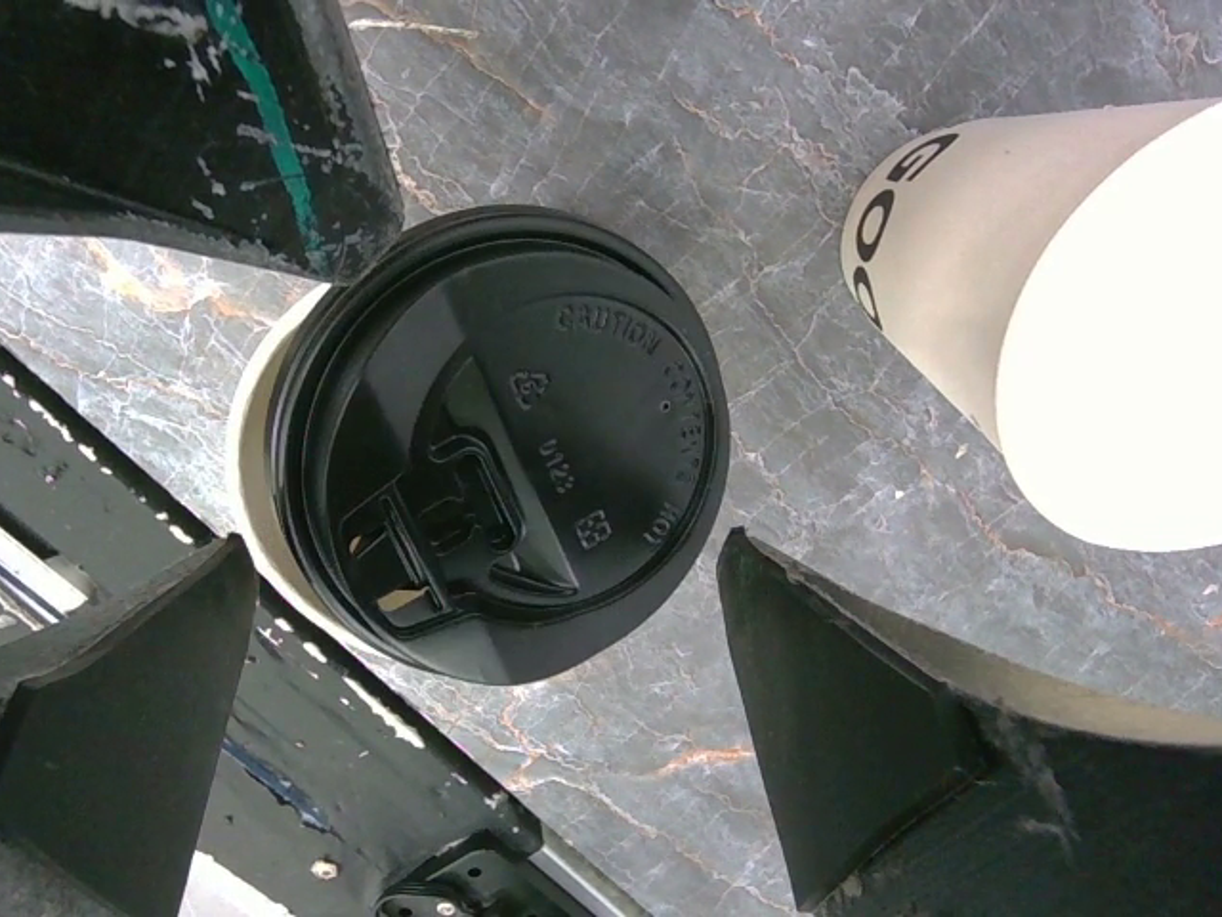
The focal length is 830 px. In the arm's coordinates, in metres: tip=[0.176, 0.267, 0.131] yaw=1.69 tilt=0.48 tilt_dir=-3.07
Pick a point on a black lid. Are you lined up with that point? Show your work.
Black lid: pixel (501, 419)
Spot straight below the gripper: (485, 554)
Error right in the picture ≈ 0.003 m
Error up in the picture ≈ 0.025 m
Picture right, in the arm's axes = (cos(yaw), sin(yaw)) = (cos(1.69), sin(1.69)) = (-0.119, 0.993)
Picture up, in the arm's axes = (-sin(yaw), cos(yaw)) = (-0.993, -0.119)
Move = error right × picture right + error up × picture up = 0.003 × (-0.119, 0.993) + 0.025 × (-0.993, -0.119) = (-0.025, 0.000) m
Goal = tip + move = (0.176, 0.267) + (-0.025, 0.000) = (0.151, 0.267) m
Distance to move = √((-0.025)² + 0.000²) = 0.025 m
Lined up (within 0.02 m)? 0.025 ≥ 0.02, so no
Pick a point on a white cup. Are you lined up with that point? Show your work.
White cup: pixel (1074, 243)
Spot straight below the gripper: (485, 554)
Error right in the picture ≈ 0.103 m
Error up in the picture ≈ 0.052 m
Picture right, in the arm's axes = (cos(yaw), sin(yaw)) = (cos(1.69), sin(1.69)) = (-0.119, 0.993)
Picture up, in the arm's axes = (-sin(yaw), cos(yaw)) = (-0.993, -0.119)
Move = error right × picture right + error up × picture up = 0.103 × (-0.119, 0.993) + 0.052 × (-0.993, -0.119) = (-0.064, 0.096) m
Goal = tip + move = (0.176, 0.267) + (-0.064, 0.096) = (0.112, 0.363) m
Distance to move = √((-0.064)² + 0.096²) = 0.115 m
Lined up (within 0.02 m)? 0.115 ≥ 0.02, so no
